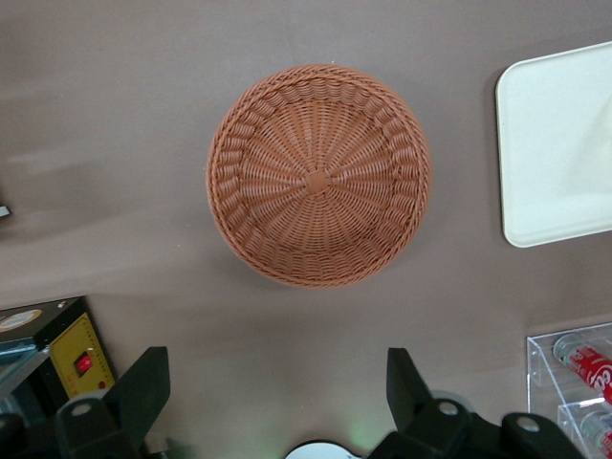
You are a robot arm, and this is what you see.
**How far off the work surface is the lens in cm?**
The camera is 53.5 centimeters above the work surface.

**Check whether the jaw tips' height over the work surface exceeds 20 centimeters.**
Yes

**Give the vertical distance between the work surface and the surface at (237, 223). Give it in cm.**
Measured up from the work surface, the surface at (237, 223) is at 3.3 centimeters.

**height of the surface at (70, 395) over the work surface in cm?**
Relative to the work surface, the height of the surface at (70, 395) is 11.0 centimeters.

